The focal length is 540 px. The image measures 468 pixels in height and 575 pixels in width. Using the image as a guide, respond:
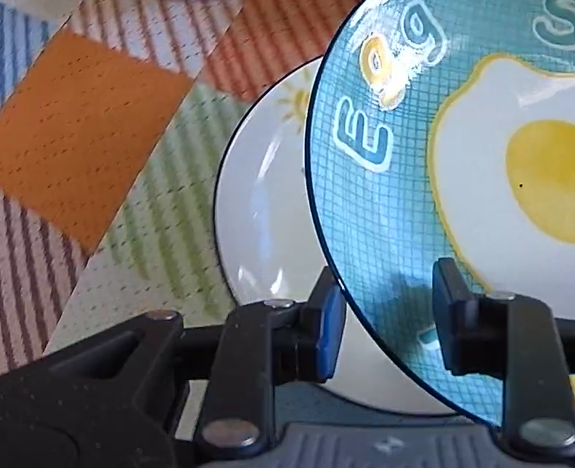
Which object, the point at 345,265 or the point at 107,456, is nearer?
the point at 107,456

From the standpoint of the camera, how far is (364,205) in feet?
0.54

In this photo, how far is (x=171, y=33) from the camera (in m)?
0.35

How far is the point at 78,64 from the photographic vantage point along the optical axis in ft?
1.13

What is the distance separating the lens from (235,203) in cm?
26.2

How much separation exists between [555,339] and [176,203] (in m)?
0.25

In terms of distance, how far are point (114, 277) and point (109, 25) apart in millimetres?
185

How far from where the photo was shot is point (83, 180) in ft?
1.02

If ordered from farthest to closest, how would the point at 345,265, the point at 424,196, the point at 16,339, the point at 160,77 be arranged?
the point at 160,77, the point at 16,339, the point at 424,196, the point at 345,265

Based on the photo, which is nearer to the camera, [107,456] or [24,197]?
[107,456]

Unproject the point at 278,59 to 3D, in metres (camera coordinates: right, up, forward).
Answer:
(-0.008, 0.113, 0.340)

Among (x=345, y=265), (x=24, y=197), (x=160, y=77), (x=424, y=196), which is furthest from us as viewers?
(x=160, y=77)

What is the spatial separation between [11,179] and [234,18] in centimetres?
18.7

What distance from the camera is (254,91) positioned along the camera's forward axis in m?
0.33

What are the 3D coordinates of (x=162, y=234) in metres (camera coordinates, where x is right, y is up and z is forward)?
(-0.070, -0.001, 0.298)

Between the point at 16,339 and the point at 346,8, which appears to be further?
the point at 346,8

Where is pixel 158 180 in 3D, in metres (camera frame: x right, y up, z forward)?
(-0.076, 0.029, 0.310)

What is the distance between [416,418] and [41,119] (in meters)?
0.29

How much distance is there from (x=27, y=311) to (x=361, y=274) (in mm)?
217

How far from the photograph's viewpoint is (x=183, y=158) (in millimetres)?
315

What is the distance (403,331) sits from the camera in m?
0.15

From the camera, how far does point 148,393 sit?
0.08m

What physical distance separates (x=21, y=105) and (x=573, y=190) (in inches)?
13.21
